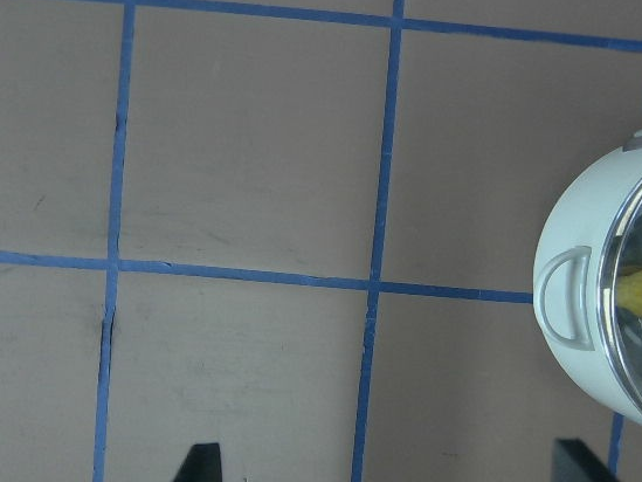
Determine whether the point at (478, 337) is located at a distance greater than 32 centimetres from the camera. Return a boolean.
true

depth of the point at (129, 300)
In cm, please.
approx. 50.3 centimetres

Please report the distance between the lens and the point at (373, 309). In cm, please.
approx. 49.6 centimetres

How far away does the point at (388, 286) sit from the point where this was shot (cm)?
approx. 49.5 centimetres

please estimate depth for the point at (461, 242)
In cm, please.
approx. 49.2 centimetres

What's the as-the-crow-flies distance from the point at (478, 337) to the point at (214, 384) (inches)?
approx. 9.8 inches

